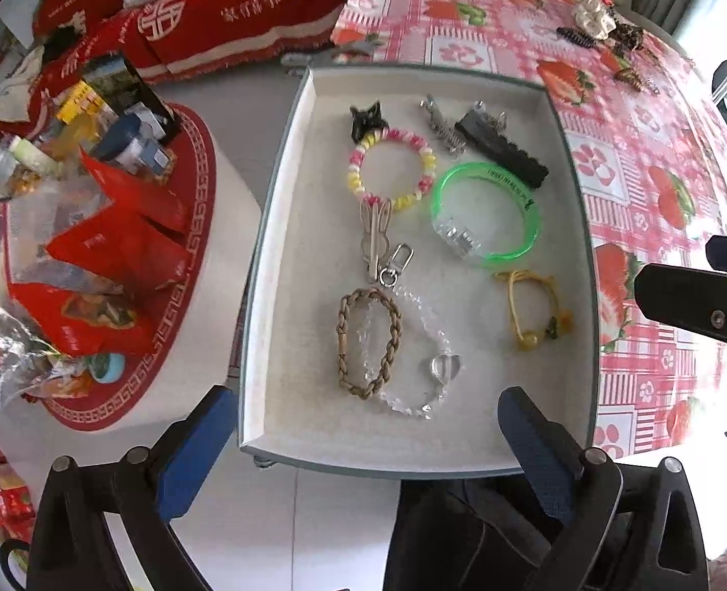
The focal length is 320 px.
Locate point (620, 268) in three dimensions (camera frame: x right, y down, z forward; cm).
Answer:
(20.8, -2.3, 19.2)

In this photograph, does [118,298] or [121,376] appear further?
[121,376]

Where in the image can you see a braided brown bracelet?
[369, 342]

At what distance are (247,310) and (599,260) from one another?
10.03 inches

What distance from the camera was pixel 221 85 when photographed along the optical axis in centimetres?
95.7

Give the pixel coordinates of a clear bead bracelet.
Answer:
(425, 357)

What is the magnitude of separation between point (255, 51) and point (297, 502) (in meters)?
1.468

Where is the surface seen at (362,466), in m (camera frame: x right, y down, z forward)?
(-0.001, 0.092, 0.153)

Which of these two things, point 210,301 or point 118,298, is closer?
point 118,298

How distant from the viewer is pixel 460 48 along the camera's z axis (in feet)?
0.829

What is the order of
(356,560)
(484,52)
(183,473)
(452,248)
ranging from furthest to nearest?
1. (356,560)
2. (484,52)
3. (452,248)
4. (183,473)

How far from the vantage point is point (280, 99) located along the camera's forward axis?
922mm

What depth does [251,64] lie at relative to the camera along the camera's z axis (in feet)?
3.151

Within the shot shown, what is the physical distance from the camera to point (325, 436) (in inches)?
7.13

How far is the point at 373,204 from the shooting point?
20.3 centimetres

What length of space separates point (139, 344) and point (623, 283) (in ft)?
1.942

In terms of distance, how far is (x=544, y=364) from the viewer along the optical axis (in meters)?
0.179

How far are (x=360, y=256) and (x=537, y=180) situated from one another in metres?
0.147

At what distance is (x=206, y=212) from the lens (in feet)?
1.501

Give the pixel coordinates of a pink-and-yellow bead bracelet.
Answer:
[392, 167]

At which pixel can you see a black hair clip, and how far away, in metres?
[501, 152], 0.209 metres
